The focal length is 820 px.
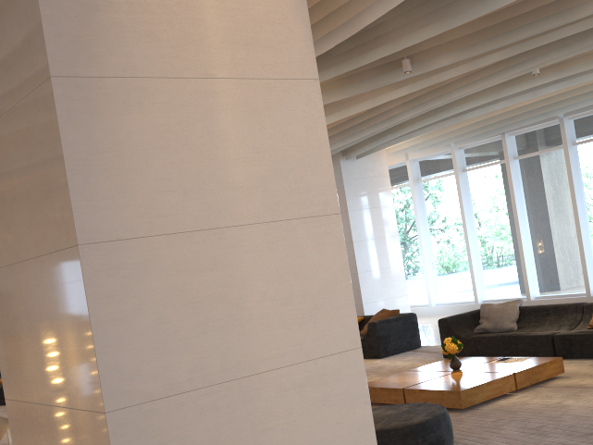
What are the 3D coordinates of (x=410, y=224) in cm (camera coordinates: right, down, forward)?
(260, 4, 1866)

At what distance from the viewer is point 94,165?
3134 mm

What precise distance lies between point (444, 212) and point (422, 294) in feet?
6.78

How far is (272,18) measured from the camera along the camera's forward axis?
3.70m

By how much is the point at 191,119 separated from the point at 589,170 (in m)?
12.7

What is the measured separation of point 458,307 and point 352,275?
8.86 ft

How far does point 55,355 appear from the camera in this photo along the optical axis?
11.1ft

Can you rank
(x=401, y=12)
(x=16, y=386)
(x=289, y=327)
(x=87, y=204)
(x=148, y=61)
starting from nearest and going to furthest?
1. (x=87, y=204)
2. (x=148, y=61)
3. (x=289, y=327)
4. (x=16, y=386)
5. (x=401, y=12)

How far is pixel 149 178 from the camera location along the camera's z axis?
3.26 meters

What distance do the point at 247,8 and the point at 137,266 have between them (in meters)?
1.25

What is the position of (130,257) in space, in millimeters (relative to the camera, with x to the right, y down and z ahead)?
(-631, 136, 3167)

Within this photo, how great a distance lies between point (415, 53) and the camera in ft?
28.9

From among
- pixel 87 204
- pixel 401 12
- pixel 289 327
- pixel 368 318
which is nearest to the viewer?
pixel 87 204

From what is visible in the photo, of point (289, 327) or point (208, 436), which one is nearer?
point (208, 436)

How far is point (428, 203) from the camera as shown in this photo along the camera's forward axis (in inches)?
713

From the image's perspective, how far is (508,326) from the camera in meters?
10.8

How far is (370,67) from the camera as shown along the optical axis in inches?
360

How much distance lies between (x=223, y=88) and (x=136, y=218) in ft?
2.30

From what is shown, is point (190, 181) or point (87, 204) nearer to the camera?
point (87, 204)

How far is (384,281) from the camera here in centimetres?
1655

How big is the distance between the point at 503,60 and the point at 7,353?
24.7ft

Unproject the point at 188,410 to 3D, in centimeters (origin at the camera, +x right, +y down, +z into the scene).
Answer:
(-42, 74, 322)

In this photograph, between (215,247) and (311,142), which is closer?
(215,247)
